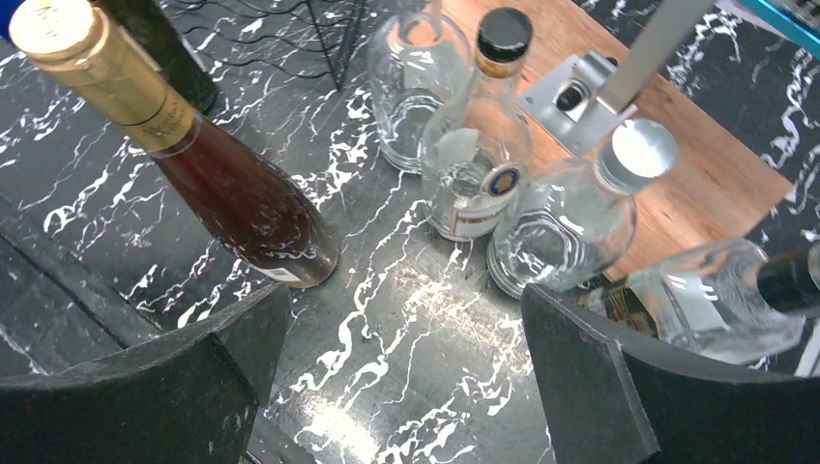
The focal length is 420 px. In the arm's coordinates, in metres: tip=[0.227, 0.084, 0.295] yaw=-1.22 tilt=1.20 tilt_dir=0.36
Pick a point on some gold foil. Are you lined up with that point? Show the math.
Gold foil: pixel (95, 65)
Spot straight below the gripper: (414, 347)
Error right in the picture ~ -0.107 m
Error up in the picture ~ 0.074 m
Picture right, in the arm's axes = (cos(yaw), sin(yaw)) = (cos(-1.22), sin(-1.22)) = (0.344, -0.939)
Picture up, in the arm's axes = (-sin(yaw), cos(yaw)) = (0.939, 0.344)
Move = error right * picture right + error up * picture up = -0.107 * (0.344, -0.939) + 0.074 * (0.939, 0.344) = (0.033, 0.126) m
New position = tip + move = (0.227, 0.084) + (0.033, 0.126) = (0.260, 0.210) m
Length of the move = sqrt(0.033**2 + 0.126**2) = 0.130 m
Lined up (within 0.02 m)? 0.130 >= 0.02, so no
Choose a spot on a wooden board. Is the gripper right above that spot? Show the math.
Wooden board: pixel (704, 205)
Spot straight below the gripper: (414, 347)
Error right in the picture ~ 0.309 m
Error up in the picture ~ 0.141 m
Picture right, in the arm's axes = (cos(yaw), sin(yaw)) = (cos(-1.22), sin(-1.22)) = (0.344, -0.939)
Picture up, in the arm's axes = (-sin(yaw), cos(yaw)) = (0.939, 0.344)
Move = error right * picture right + error up * picture up = 0.309 * (0.344, -0.939) + 0.141 * (0.939, 0.344) = (0.239, -0.242) m
New position = tip + move = (0.227, 0.084) + (0.239, -0.242) = (0.466, -0.158) m
Length of the move = sqrt(0.239**2 + (-0.242)**2) = 0.340 m
Lined up (within 0.02 m)? 0.340 >= 0.02, so no
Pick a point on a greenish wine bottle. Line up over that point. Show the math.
Greenish wine bottle: pixel (149, 24)
Spot straight below the gripper: (414, 347)
Error right in the picture ~ -0.241 m
Error up in the picture ~ 0.282 m
Picture right, in the arm's axes = (cos(yaw), sin(yaw)) = (cos(-1.22), sin(-1.22)) = (0.344, -0.939)
Picture up, in the arm's axes = (-sin(yaw), cos(yaw)) = (0.939, 0.344)
Move = error right * picture right + error up * picture up = -0.241 * (0.344, -0.939) + 0.282 * (0.939, 0.344) = (0.182, 0.323) m
New position = tip + move = (0.227, 0.084) + (0.182, 0.323) = (0.409, 0.407) m
Length of the move = sqrt(0.182**2 + 0.323**2) = 0.371 m
Already lined up (within 0.02 m)? 0.371 >= 0.02, so no
